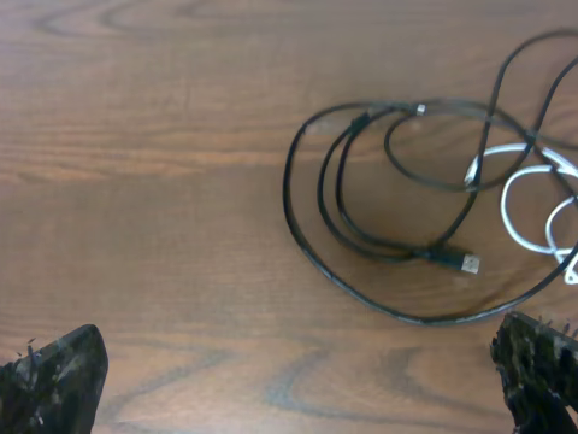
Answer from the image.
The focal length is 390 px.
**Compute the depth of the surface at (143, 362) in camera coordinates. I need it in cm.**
33 centimetres.

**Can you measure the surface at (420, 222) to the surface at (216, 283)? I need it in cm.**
20 centimetres.

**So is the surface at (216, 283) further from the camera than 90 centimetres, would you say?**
No.

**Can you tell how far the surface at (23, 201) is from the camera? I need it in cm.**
41 centimetres.

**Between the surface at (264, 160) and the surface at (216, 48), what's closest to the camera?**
The surface at (264, 160).

